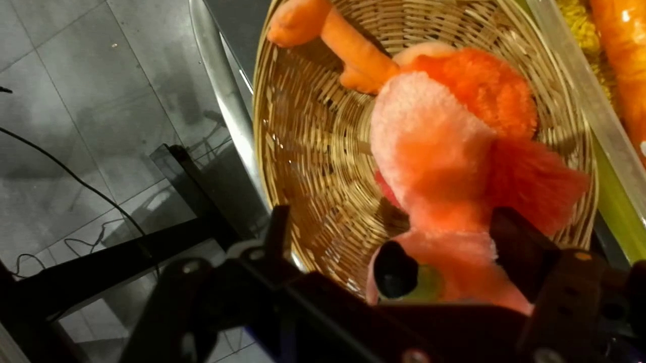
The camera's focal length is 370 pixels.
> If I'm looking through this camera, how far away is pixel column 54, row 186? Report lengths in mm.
1261
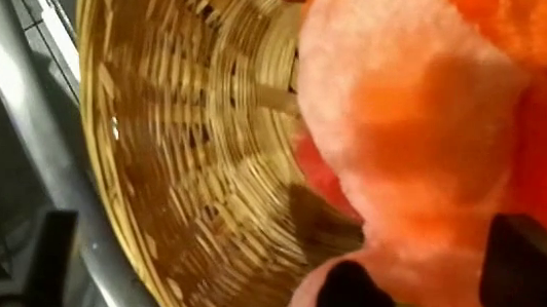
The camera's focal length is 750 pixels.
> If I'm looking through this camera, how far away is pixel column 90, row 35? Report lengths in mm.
228
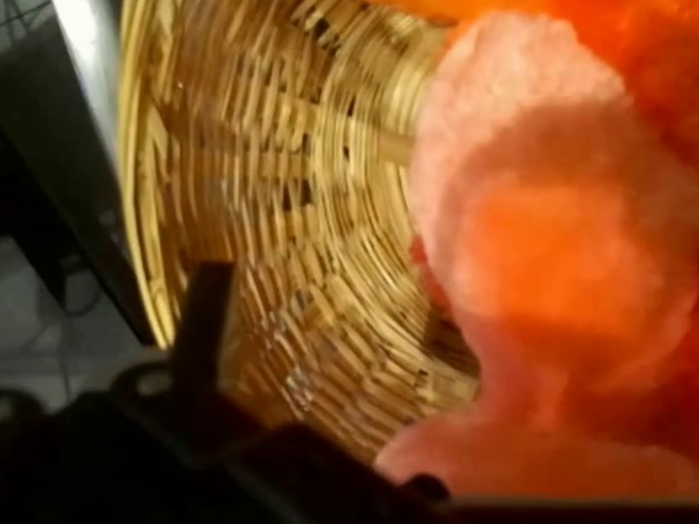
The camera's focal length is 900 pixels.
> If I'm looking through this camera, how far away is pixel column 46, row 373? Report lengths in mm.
1225
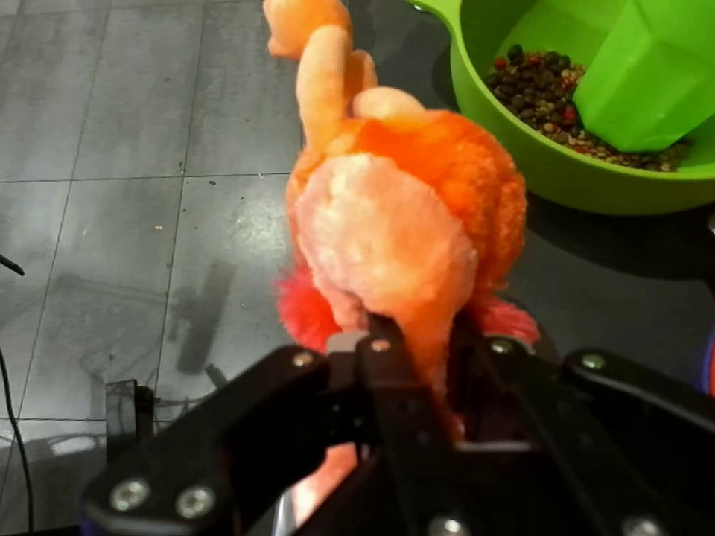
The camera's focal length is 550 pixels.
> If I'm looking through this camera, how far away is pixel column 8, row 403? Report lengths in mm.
1104
